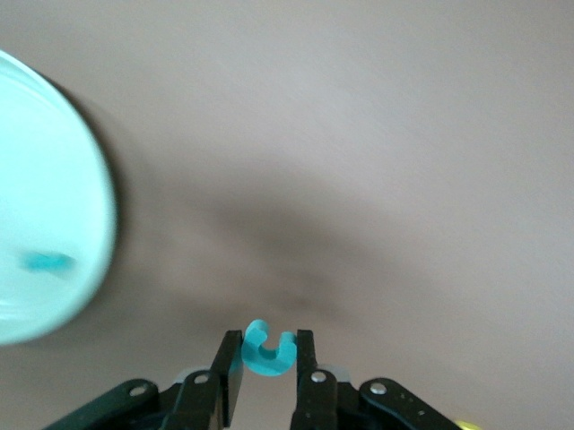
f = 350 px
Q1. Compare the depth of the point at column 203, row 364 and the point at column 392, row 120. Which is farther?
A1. point at column 203, row 364

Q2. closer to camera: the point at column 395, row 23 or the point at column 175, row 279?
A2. point at column 395, row 23

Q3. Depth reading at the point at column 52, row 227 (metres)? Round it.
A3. 0.24

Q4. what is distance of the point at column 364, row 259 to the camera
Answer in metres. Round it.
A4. 0.25

